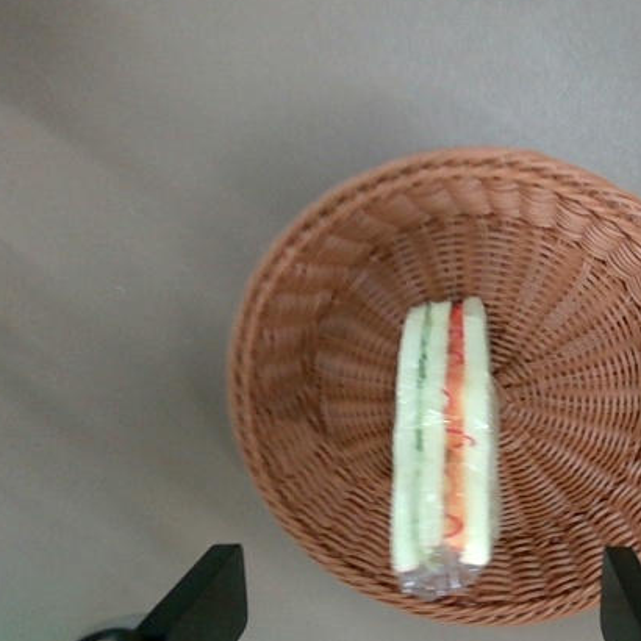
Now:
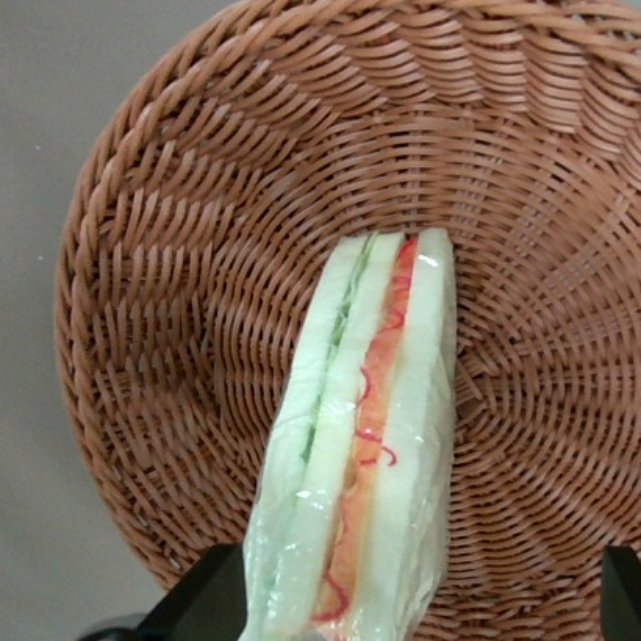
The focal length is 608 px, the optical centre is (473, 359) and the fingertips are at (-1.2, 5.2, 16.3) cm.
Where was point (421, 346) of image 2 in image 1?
[477, 373]
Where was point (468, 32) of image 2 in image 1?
[484, 185]
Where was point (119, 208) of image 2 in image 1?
[269, 308]
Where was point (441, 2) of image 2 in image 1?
[470, 174]
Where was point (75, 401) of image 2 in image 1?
[244, 435]
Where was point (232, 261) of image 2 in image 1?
[331, 329]
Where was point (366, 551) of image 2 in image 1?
[467, 496]
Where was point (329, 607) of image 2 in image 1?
[451, 529]
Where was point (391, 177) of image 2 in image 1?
[437, 266]
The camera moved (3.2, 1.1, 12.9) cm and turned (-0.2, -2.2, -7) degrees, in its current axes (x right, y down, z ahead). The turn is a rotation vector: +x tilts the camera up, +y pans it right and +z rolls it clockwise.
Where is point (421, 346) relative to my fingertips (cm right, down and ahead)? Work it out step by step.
Match in image 1: (477, 373)
Lens distortion: small
Corrected for the turn = (477, 373) rotated by (0.2, 2.2, 7) degrees = (499, 373)
Disparity in x = 499 - 421 = 78 px
Pixels from centre = 499 - 473 = 26 px
Depth = (focal length * move right - pixels from centre * move ahead) / disparity = (608 * 3.2 - 26 * 12.9) / 78 = (1945.6 - 335.4) / 78 = 1610.2 / 78 = 20.6 cm
Right of the camera = (x - centre x) * depth / focal length = (421 - 473) * 20.6 / 608 = -1.8 cm
Down from the camera = (y - centre y) * depth / focal length = (346 - 359) * 20.6 / 608 = -0.4 cm
From the fingertips = (right, down, depth) - fingertips = (-1.8, -0.4, 20.6) - (-1.2, 5.2, 16.3) = (-0.6, -5.6, 4.3) cm
Is that point where the fingertips would close? no
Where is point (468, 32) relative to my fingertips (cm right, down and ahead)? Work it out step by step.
Match in image 1: (484, 185)
Lens distortion: small
Corrected for the turn = (484, 185) rotated by (0.2, 2.2, 7) degrees = (529, 186)
Disparity in y = 186 - 32 = 154 px
Pixels from centre = 186 - 359 = -173 px
Depth = (focal length * move down - pixels from centre * move ahead) / disparity = (608 * 1.1 - (-173) * 12.9) / 154 = (668.8 - (-2231.7)) / 154 = 2900.5 / 154 = 18.8 cm
Right of the camera = (x - centre x) * depth / focal length = (468 - 473) * 18.8 / 608 = -0.2 cm
Down from the camera = (y - centre y) * depth / focal length = (32 - 359) * 18.8 / 608 = -10.1 cm
From the fingertips = (right, down, depth) - fingertips = (-0.2, -10.1, 18.8) - (-1.2, 5.2, 16.3) = (1.0, -15.3, 2.5) cm
Is that point where the fingertips would close? no
